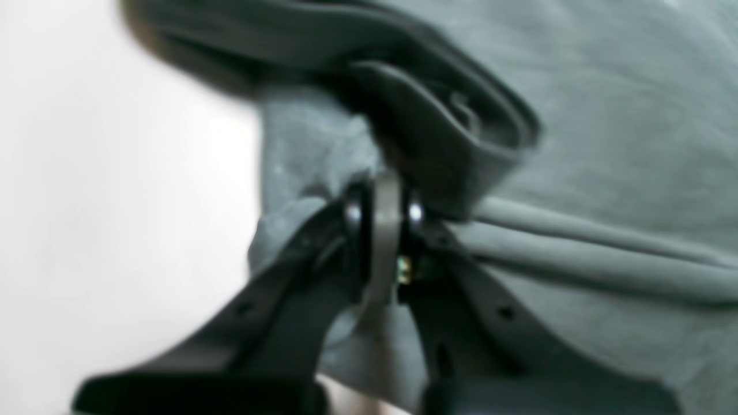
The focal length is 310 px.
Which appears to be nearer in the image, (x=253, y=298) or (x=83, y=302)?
(x=253, y=298)

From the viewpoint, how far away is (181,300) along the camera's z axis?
0.419 ft

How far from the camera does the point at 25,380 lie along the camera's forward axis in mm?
124

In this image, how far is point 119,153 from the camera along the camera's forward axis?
0.401ft

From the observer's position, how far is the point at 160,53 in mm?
125

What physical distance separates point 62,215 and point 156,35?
8.0 cm

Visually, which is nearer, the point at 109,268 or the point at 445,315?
the point at 445,315

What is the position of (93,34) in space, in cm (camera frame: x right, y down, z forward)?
(-11.0, -6.9, 12.0)

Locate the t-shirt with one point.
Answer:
(605, 143)

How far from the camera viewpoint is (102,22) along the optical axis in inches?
4.80

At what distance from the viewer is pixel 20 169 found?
120mm

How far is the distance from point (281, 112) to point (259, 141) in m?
0.015

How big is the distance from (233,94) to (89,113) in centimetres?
5.5

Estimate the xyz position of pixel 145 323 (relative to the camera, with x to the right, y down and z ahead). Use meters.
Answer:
(-0.094, 0.046, 0.127)

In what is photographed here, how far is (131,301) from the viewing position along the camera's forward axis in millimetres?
126

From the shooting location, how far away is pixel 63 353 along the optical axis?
12.5 centimetres

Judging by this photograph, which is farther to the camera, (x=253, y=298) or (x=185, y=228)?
(x=185, y=228)

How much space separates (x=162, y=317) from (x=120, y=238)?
0.036 m
